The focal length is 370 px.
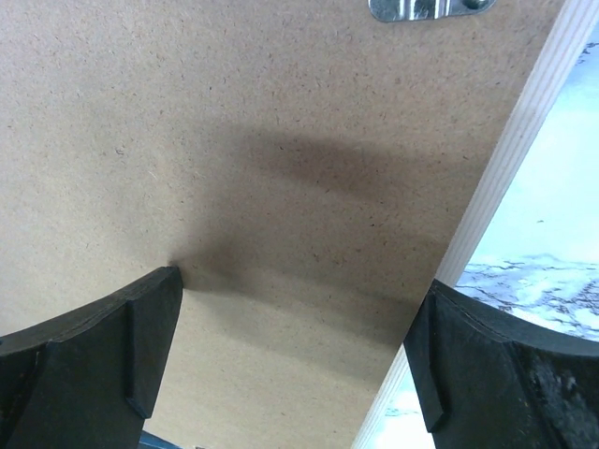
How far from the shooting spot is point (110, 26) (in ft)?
0.327

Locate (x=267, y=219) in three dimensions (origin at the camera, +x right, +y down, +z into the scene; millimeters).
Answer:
(-11, -2, 119)

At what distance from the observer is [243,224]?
4.86 inches

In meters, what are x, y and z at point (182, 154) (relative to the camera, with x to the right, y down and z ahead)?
(-0.038, -0.023, 0.117)

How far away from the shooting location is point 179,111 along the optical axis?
0.356 ft

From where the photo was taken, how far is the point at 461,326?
88 millimetres

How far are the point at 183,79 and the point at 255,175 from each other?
0.033 meters

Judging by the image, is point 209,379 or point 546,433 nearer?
point 546,433

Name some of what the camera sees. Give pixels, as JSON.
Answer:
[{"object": "small metal clip", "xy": [426, 7]}]

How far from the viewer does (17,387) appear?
6.3 cm

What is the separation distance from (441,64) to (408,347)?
0.096 metres

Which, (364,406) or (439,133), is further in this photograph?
(364,406)

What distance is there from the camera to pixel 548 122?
0.120 meters

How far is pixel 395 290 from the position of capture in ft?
0.386

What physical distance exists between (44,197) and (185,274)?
0.068 metres

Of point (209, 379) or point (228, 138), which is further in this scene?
point (209, 379)

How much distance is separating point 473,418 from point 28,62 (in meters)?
0.162

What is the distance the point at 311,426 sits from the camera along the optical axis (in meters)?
0.188
